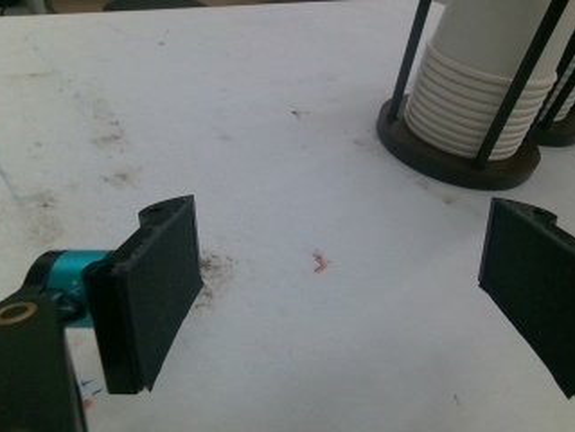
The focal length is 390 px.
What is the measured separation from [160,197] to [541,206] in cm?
21.3

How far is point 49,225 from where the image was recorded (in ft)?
0.540

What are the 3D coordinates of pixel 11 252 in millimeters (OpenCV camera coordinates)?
(-105, 14, 152)

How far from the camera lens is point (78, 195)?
0.597ft

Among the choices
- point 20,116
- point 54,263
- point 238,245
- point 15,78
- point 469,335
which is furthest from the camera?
point 15,78

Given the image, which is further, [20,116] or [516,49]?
[20,116]

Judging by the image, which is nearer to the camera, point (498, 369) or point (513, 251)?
point (513, 251)

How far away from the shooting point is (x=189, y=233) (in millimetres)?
93

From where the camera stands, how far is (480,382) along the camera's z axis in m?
0.132

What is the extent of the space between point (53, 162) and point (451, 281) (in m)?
0.200

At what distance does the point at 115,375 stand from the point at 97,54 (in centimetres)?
30.7

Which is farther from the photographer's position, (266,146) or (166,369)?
(266,146)

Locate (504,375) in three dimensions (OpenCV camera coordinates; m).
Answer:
(0.078, 0.057, 0.135)

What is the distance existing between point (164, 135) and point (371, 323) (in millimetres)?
159

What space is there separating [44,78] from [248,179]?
17.2cm

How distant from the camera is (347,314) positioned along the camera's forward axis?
14.8 cm

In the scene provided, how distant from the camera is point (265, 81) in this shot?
305 millimetres

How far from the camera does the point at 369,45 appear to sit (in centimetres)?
41.1

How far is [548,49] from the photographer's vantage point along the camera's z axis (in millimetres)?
191

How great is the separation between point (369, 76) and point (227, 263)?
25.0 cm

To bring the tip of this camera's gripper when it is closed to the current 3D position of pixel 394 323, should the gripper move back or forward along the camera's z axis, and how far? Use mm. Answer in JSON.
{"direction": "forward", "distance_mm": 36}

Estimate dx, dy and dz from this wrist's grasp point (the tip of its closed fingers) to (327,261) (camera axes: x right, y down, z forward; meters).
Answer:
(0.002, 0.013, 0.056)

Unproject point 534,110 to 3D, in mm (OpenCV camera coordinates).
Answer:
(140, -60, 213)

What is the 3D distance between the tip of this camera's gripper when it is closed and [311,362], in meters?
0.047

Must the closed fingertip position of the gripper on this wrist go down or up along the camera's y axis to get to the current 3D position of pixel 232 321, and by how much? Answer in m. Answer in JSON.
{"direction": "down", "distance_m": 0.031}

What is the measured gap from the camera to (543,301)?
0.080 m

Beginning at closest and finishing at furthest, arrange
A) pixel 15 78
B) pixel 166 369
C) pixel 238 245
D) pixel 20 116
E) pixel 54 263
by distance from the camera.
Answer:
pixel 54 263
pixel 166 369
pixel 238 245
pixel 20 116
pixel 15 78
